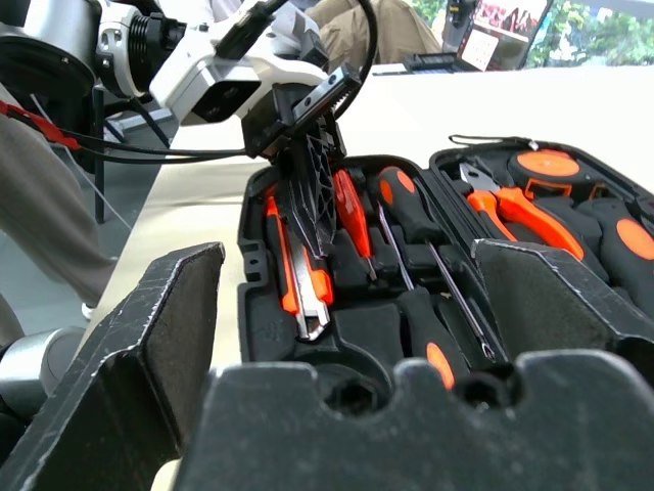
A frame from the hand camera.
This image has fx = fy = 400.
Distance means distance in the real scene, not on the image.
The spot at [262, 356] and the spot at [495, 260] are 14.4 cm apart.
Of the spot at [262, 356] and the spot at [248, 226], the one farther from the camera is the spot at [248, 226].
The camera's distance to the spot at [162, 103] comes out to 21.5 cm.
